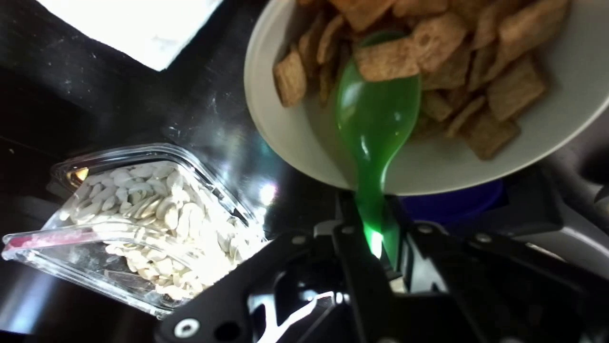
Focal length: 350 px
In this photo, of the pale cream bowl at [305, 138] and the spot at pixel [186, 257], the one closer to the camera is the pale cream bowl at [305, 138].
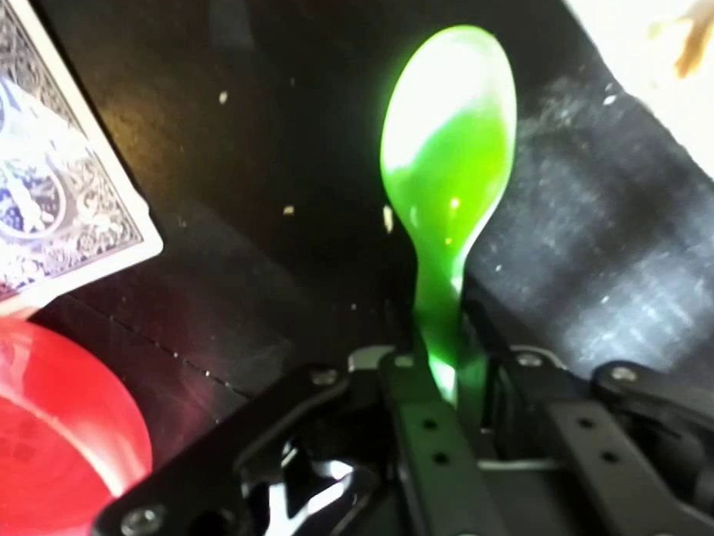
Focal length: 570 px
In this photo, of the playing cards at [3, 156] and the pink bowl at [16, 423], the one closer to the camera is the playing cards.
